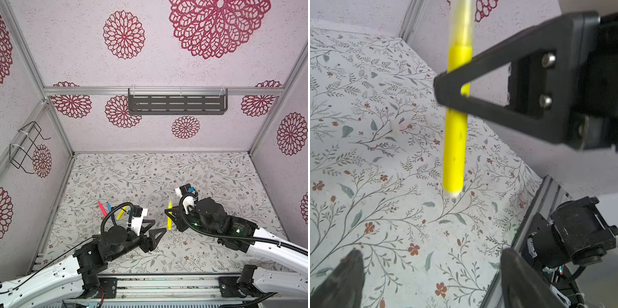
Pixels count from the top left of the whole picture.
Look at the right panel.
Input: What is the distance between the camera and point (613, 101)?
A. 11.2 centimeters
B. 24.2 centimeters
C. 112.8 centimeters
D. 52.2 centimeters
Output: A
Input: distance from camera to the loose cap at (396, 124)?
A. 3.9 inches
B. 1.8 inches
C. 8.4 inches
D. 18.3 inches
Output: D
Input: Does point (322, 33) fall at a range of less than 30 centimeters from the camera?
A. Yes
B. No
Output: B
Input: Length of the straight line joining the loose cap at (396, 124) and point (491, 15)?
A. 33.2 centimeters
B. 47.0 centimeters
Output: B
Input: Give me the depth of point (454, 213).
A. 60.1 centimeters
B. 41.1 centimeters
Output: B
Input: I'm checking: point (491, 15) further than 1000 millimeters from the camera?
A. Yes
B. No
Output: B
